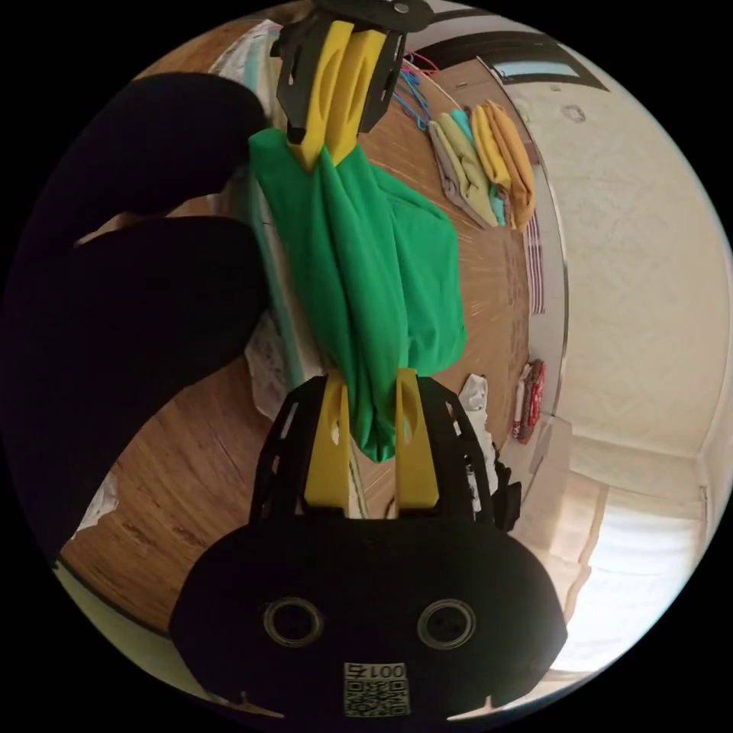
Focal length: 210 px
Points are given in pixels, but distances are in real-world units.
(1) What is the Euclidean distance between the spot at pixel (517, 293) and the spot at pixel (406, 509)?
Solution: About 1.338 m, straight-line.
(2) What is the Euclidean distance between the spot at pixel (224, 414) and the spot at pixel (486, 339)?
Solution: About 0.867 m, straight-line.
(3) What is the Euclidean distance between the spot at pixel (511, 250) and the spot at pixel (222, 391)?
Solution: About 1.419 m, straight-line.
(4) Would you say the spot at pixel (511, 250) is behind the spot at pixel (486, 339), depth-wise, from the camera's view?
Solution: Yep.
(5) Tell me how far into the scene the spot at pixel (222, 391) sits, measured from the camera.
Solution: The camera is 0.571 m from the spot at pixel (222, 391).
(6) The spot at pixel (406, 509) and the spot at pixel (520, 242): which one is nearer to the camera?
Solution: Looks like the spot at pixel (406, 509).
